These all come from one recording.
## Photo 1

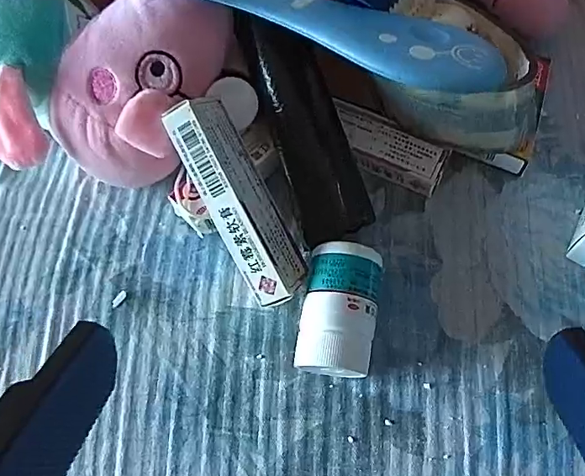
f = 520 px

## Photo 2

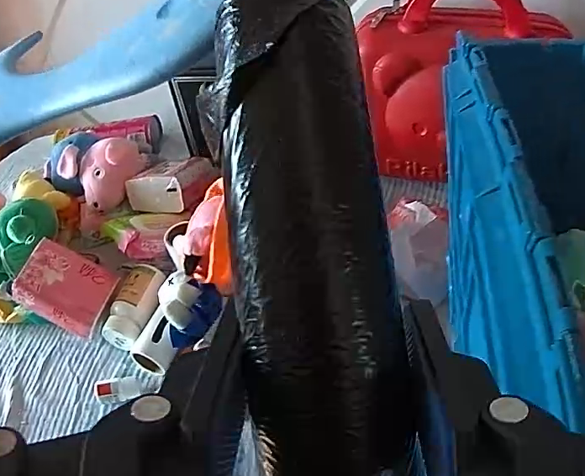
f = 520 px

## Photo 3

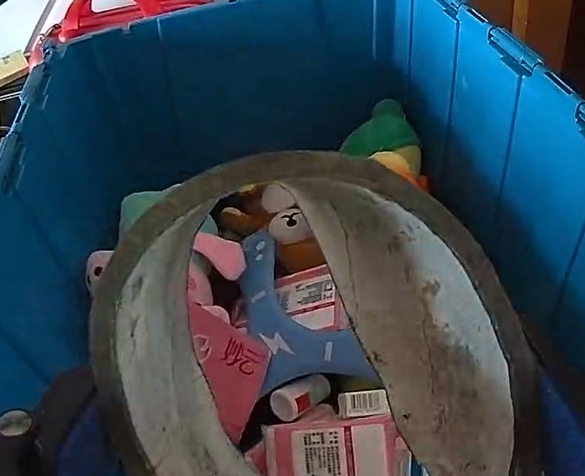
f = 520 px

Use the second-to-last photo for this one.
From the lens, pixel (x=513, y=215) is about 25.3cm away.
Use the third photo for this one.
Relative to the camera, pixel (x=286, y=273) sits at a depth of 52.2cm.
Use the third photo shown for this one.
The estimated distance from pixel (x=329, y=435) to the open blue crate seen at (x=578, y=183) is 23.1cm.
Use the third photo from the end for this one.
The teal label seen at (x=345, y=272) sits 23.3cm from the camera.
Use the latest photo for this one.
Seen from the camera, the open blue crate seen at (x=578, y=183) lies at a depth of 30.4cm.
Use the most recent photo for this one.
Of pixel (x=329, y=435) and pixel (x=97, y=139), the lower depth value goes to pixel (x=329, y=435).
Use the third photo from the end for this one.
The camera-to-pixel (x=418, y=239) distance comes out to 27.1cm.
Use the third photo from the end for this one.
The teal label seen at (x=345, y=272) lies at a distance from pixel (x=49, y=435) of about 16.5cm.
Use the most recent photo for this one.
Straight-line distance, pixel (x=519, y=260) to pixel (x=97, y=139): 42.8cm.
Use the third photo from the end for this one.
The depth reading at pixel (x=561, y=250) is 26.0cm.
